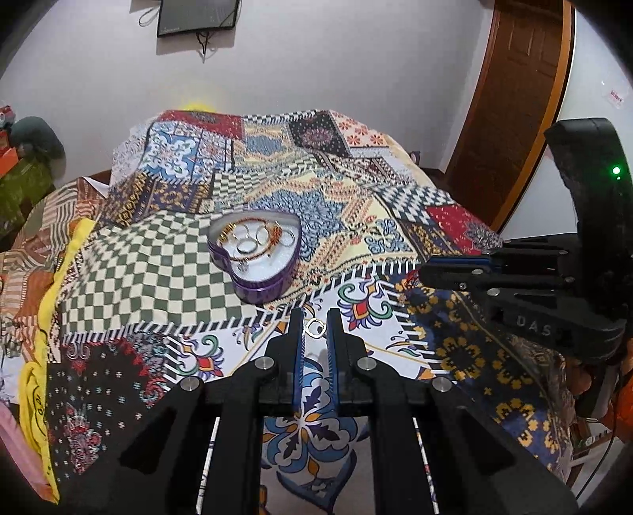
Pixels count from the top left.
Do you think the purple heart-shaped tin seen at (257, 258) or point (150, 136) is closer to the camera? Answer in JSON.

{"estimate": "purple heart-shaped tin seen at (257, 258)"}

The patchwork bedspread seen at (158, 273) or point (518, 333): which one is nearer the camera? Answer in JSON.

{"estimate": "point (518, 333)"}

Any idea how far the patchwork bedspread seen at (158, 273) is from point (194, 102) (centimeters)? Answer in JSON.

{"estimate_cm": 125}

Which is closer to where the photo was taken from, point (438, 252) or point (395, 84)? Answer in JSON.

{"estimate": "point (438, 252)"}

